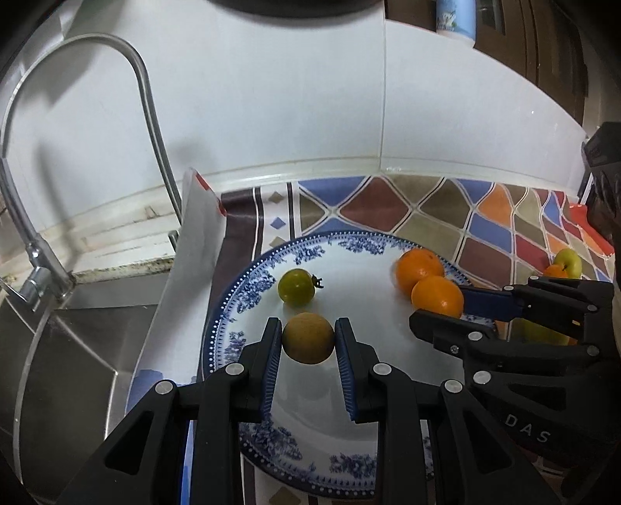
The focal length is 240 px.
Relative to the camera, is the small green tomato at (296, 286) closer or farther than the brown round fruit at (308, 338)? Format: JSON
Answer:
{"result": "farther"}
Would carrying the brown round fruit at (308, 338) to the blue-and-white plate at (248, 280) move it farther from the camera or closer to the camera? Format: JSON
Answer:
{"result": "farther"}
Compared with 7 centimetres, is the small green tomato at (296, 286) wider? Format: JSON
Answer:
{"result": false}
